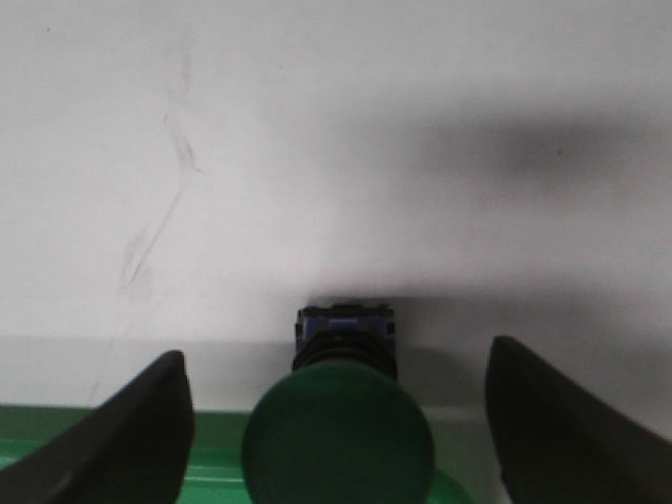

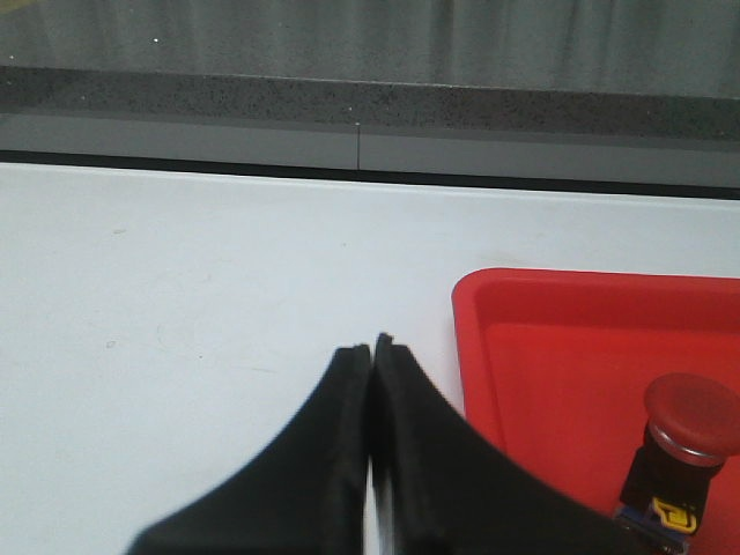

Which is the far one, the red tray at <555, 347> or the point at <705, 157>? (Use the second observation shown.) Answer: the point at <705, 157>
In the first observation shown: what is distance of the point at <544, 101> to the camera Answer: 17.0 cm
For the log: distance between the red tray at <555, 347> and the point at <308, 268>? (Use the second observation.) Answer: 18.3 cm
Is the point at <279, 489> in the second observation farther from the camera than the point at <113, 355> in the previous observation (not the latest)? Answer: no
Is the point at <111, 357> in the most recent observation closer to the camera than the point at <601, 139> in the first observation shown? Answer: no
